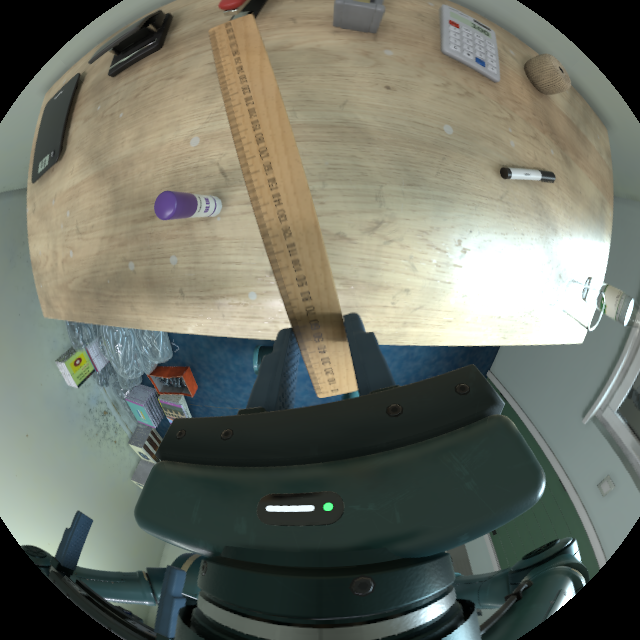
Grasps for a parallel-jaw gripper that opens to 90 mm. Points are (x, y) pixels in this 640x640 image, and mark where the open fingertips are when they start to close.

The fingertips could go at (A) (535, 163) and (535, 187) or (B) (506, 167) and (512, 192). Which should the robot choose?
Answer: A

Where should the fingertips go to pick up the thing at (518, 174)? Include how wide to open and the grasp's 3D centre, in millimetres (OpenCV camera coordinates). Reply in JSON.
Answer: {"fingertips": [[525, 162], [530, 187]], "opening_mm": 38, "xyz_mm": [308, -214, 181]}

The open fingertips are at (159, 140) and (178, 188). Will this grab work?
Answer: No

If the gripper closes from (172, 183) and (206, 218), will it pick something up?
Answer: Yes

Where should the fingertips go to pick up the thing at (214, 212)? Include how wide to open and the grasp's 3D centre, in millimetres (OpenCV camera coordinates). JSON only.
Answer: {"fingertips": [[182, 230], [187, 180]], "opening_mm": 46, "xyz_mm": [-123, -103, 161]}

